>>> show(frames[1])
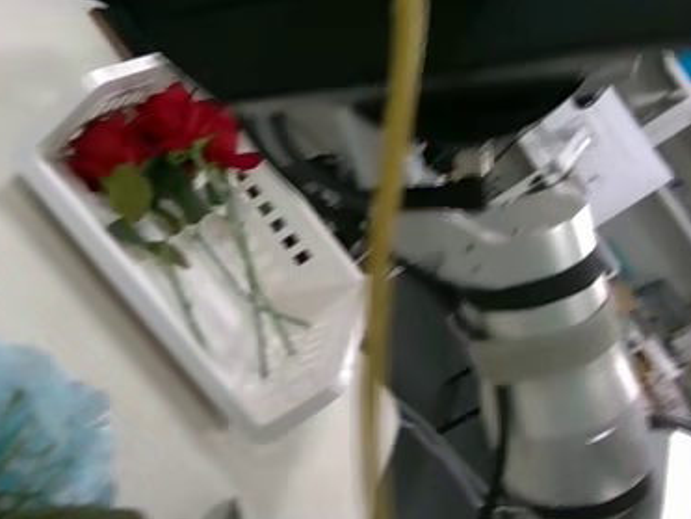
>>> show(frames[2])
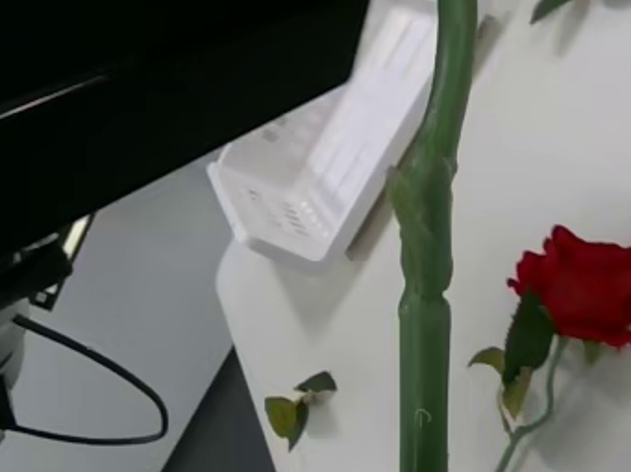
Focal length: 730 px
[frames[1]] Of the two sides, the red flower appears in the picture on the left.
